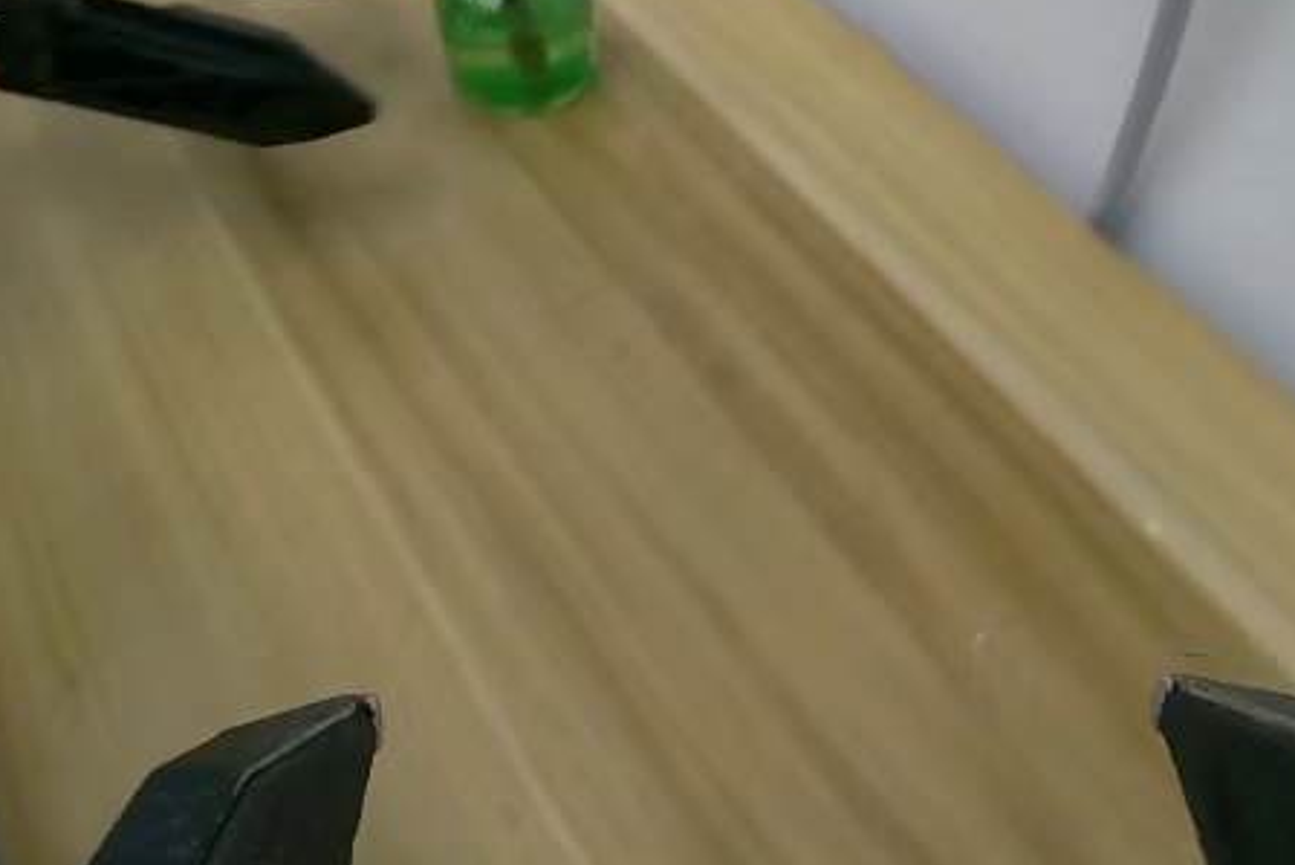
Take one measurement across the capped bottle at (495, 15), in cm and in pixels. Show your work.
Real size: about 4.7 cm
Edge pixels: (437, 15), (594, 15)
Apparent size = 594 - 437 = 157 px
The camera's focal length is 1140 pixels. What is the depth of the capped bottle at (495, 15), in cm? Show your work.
Depth = focal length * real size / apparent size = 1140 * 4.7 / 157 = 34.1 cm
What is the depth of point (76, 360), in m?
0.297
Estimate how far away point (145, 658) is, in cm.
24.7
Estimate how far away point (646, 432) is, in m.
0.273
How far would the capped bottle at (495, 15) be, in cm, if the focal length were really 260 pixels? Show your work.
Depth = focal length * real size / apparent size = 260 * 4.7 / 157 = 7.8 cm
